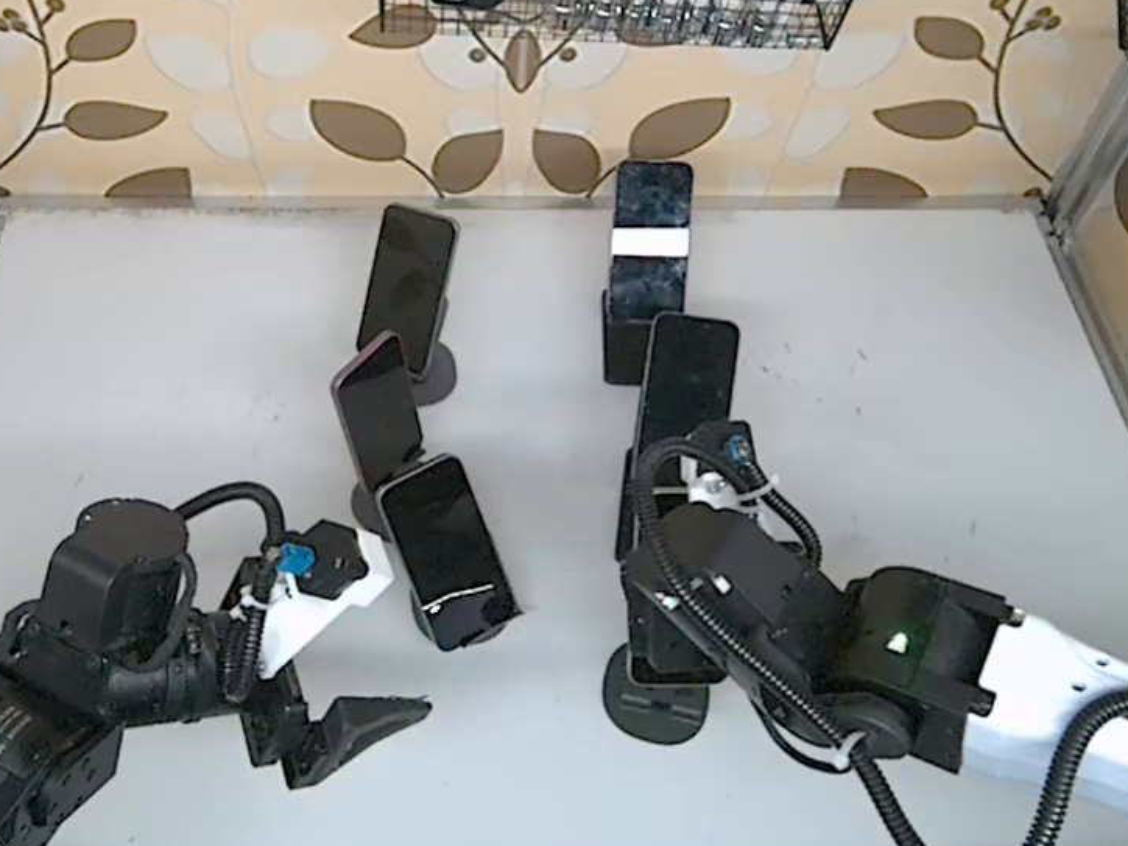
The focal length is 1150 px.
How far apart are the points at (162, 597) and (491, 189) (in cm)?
76.3
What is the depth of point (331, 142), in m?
1.212
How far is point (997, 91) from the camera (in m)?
1.159
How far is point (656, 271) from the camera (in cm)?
104.5
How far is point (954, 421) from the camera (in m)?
1.064
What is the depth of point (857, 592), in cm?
56.4
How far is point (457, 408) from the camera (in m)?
1.081
